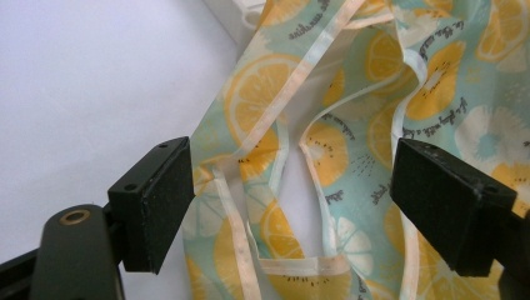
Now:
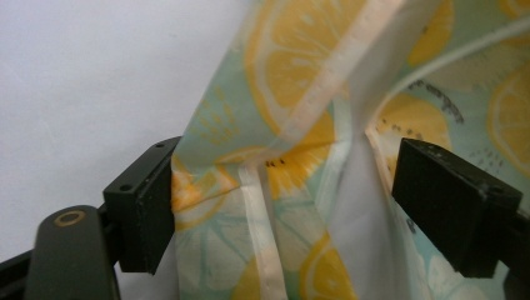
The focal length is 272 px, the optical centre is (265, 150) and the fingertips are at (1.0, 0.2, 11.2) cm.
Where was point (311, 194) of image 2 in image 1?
[266, 179]
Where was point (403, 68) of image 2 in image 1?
[319, 106]
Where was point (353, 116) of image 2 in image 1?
[289, 134]
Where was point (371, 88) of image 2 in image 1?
[300, 116]
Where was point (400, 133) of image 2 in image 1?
[319, 145]
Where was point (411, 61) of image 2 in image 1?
[324, 103]
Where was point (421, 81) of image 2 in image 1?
[331, 115]
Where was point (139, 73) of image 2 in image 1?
[150, 107]
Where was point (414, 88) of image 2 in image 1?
[327, 119]
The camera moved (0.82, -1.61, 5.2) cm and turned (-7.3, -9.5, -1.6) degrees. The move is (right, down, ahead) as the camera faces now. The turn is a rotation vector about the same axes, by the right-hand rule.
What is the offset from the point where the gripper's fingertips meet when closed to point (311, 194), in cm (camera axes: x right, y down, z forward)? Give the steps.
Match in image 1: (266, 179)
Lens distortion: small
Without the rotation = (266, 179) rotated by (7.3, 9.5, 1.6) degrees = (311, 145)
Disparity in y = 145 - 194 = -49 px
Pixels from centre = 145 - 150 = -5 px
Depth = (focal length * move down - pixels from centre * move ahead) / disparity = (272 * (-1.61) - (-5) * 5.2) / (-49) = (-437.92 - (-26)) / (-49) = -411.92 / (-49) = 8.4 cm
Right of the camera = (x - centre x) * depth / focal length = (311 - 265) * 8.4 / 272 = 1.4 cm
Down from the camera = (y - centre y) * depth / focal length = (194 - 150) * 8.4 / 272 = 1.4 cm
From the fingertips = (right, down, depth) - fingertips = (1.4, 1.4, 8.4) - (1.0, 0.2, 11.2) = (0.4, 1.2, -2.8) cm
Is that point where the fingertips would close? maybe
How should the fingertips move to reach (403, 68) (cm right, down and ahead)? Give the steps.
Match in image 1: (319, 106)
Lens distortion: small
Without the rotation = (319, 106) rotated by (7.3, 9.5, 1.6) degrees = (372, 69)
Disparity in x = 372 - 403 = -31 px
Pixels from centre = 372 - 265 = 107 px
Depth = (focal length * move right - pixels from centre * move ahead) / disparity = (272 * 0.82 - 107 * 5.2) / (-31) = (223.04 - 556.4) / (-31) = -333.36 / (-31) = 10.8 cm
Right of the camera = (x - centre x) * depth / focal length = (403 - 265) * 10.8 / 272 = 5.5 cm
Down from the camera = (y - centre y) * depth / focal length = (68 - 150) * 10.8 / 272 = -3.3 cm
From the fingertips = (right, down, depth) - fingertips = (5.5, -3.3, 10.8) - (1.0, 0.2, 11.2) = (4.5, -3.5, -0.4) cm
Is that point where the fingertips would close? no
